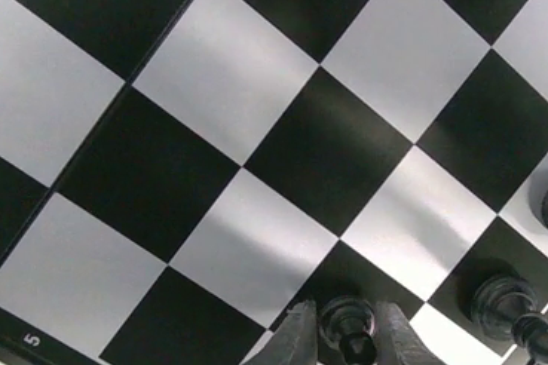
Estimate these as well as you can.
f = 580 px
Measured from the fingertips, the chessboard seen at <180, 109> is 6.4 cm away.
